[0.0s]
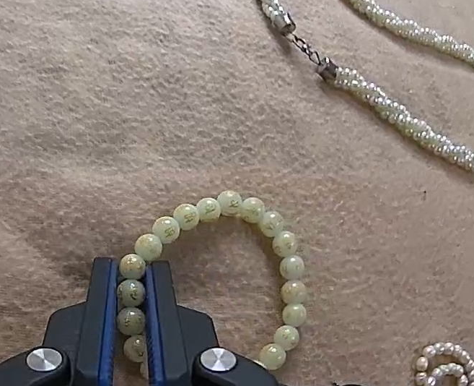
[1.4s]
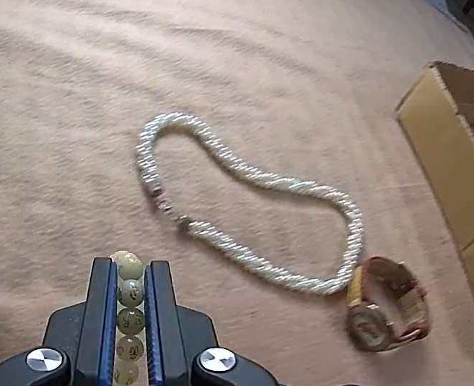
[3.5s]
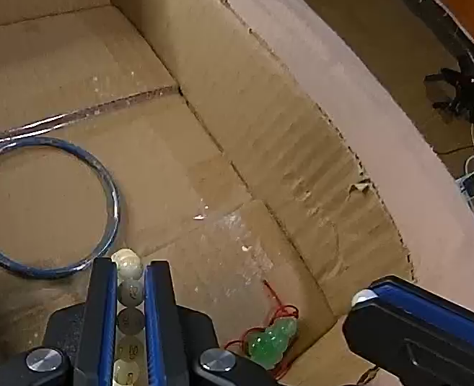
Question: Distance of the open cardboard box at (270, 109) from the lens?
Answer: 8.8 in

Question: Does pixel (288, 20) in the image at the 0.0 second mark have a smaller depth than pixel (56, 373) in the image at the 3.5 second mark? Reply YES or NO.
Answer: NO

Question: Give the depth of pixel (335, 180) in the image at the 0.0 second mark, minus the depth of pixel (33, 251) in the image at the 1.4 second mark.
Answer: -1.9 in

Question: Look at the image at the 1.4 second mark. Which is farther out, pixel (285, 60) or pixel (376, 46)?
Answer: pixel (376, 46)

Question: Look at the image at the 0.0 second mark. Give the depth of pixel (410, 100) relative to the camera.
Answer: 7.6 in

